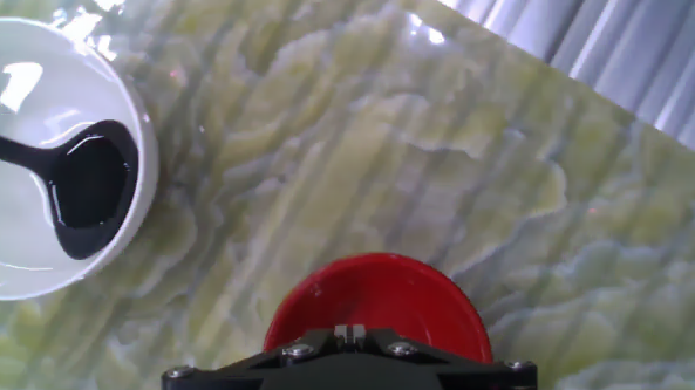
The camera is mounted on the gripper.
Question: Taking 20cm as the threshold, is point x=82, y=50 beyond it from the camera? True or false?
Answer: True.

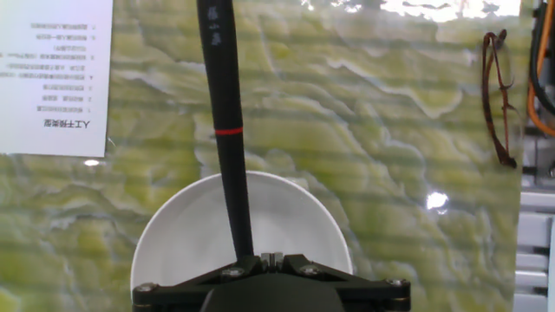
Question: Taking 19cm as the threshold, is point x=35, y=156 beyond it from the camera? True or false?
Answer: True.

